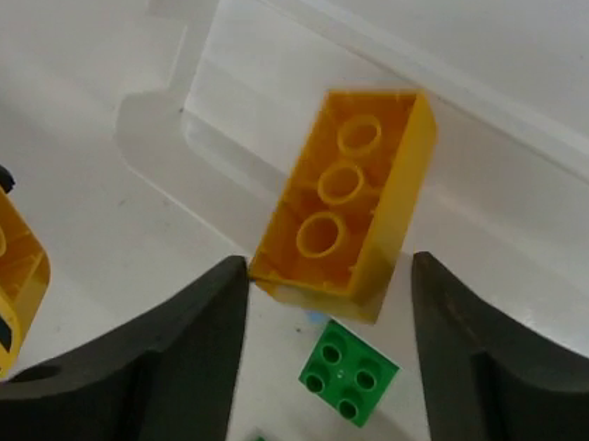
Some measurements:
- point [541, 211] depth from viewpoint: 6.9 inches
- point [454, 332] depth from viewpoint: 3.5 inches
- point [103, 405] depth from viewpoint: 2.6 inches
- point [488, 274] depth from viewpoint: 7.4 inches
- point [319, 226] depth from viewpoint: 5.8 inches
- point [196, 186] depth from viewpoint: 8.8 inches
